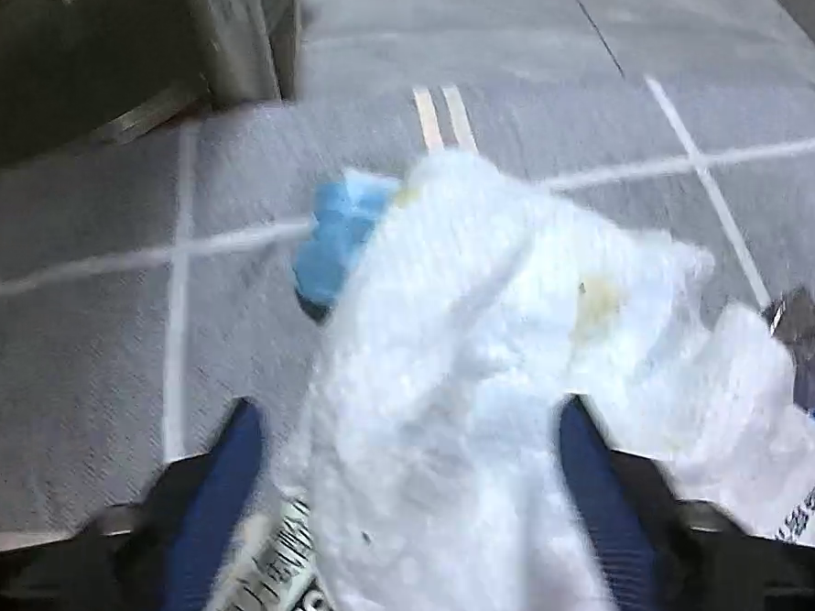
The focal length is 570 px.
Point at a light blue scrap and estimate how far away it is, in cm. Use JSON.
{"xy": [340, 238], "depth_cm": 19.9}
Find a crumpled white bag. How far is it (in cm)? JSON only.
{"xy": [466, 365], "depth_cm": 14.1}
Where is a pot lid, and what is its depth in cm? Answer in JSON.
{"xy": [64, 72], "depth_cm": 30.5}
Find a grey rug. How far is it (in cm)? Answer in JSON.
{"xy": [81, 330], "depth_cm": 20.7}
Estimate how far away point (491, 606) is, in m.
0.117
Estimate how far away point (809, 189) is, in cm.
24.6
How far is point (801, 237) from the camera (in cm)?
23.1
